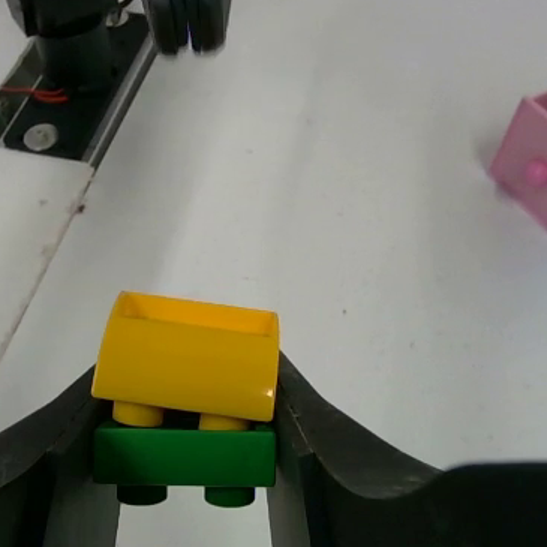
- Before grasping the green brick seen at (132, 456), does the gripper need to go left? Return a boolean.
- True
